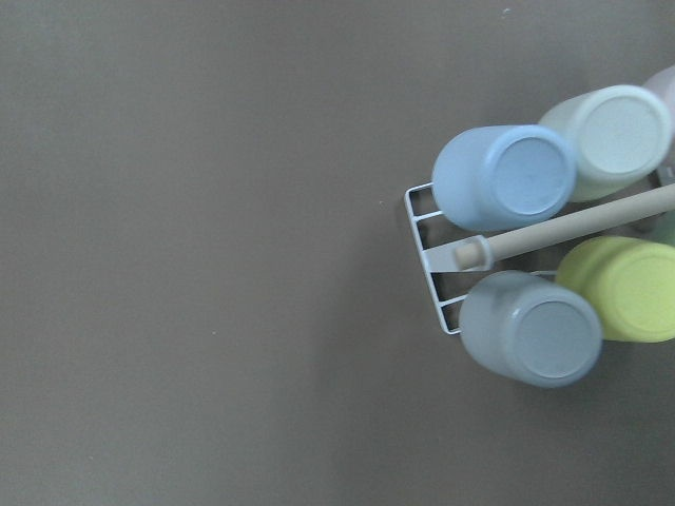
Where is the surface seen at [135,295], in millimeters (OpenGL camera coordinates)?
(-179, -35, -434)

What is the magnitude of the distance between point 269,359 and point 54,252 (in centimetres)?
21.4

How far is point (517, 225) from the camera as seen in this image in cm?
30.3

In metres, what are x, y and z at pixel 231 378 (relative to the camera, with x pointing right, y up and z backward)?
(-0.093, -0.108, -0.429)

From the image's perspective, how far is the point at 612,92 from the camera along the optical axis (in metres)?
0.29

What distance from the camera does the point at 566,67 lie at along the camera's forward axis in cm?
44.2

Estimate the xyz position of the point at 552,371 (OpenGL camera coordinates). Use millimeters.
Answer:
(131, -71, -301)

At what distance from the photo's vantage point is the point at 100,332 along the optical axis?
43.2 cm

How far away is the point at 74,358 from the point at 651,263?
0.46 m

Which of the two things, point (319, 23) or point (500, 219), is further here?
point (319, 23)

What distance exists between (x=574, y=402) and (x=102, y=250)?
436 millimetres

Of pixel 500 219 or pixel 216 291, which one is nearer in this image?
pixel 500 219

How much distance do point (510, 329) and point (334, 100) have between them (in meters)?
0.26

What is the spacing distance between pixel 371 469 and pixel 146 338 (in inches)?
8.96

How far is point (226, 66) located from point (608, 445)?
1.559 ft

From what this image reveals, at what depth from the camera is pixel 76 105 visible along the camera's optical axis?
0.44 meters

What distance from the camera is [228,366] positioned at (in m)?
0.43

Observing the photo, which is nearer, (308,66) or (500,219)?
(500,219)

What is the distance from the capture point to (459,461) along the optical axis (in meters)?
0.42

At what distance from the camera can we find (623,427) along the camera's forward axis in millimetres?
426

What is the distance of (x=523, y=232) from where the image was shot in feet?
0.97
